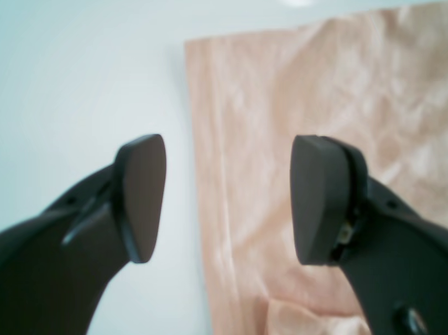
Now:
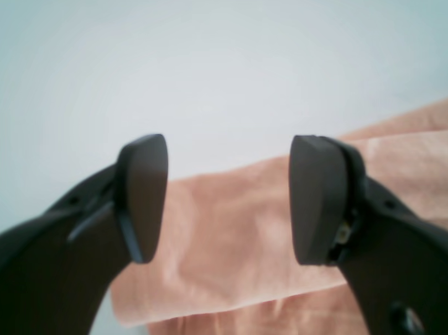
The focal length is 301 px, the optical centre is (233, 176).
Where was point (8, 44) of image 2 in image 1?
[49, 63]
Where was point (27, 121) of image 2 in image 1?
[64, 155]
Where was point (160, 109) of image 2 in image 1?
[213, 183]
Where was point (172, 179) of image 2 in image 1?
[217, 259]
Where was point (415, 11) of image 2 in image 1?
out of view
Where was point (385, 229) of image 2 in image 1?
on the gripper
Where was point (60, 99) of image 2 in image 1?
[104, 141]
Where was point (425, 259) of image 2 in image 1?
on the gripper
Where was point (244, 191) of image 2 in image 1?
[288, 288]
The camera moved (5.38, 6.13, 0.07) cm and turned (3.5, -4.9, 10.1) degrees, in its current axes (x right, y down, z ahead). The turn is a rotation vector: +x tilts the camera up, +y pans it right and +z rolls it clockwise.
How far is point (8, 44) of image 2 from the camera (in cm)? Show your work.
In image 1: (49, 63)
Lens distortion: small
With the camera's turn undone = (49, 63) rotated by (-3.5, 4.9, -10.1) degrees = (71, 118)
Parallax in y = 118 - 44 = 74 px
Pixels from centre = 118 - 176 = -58 px
Depth = (focal length × move down - pixels from centre × move ahead) / parallax = (301 × 6.13 - (-58) × 0.07) / 74 = (1845.13 - (-4.06)) / 74 = 1849.19 / 74 = 25.0 cm
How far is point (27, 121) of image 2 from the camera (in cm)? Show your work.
In image 1: (64, 155)
Lens distortion: small
With the camera's turn undone = (64, 155) rotated by (-3.5, 4.9, -10.1) degrees = (97, 200)
Parallax in y = 200 - 121 = 79 px
Pixels from centre = 200 - 176 = 24 px
Depth = (focal length × move down - pixels from centre × move ahead) / parallax = (301 × 6.13 - 24 × 0.07) / 79 = (1845.13 - 1.68) / 79 = 1843.45 / 79 = 23.3 cm
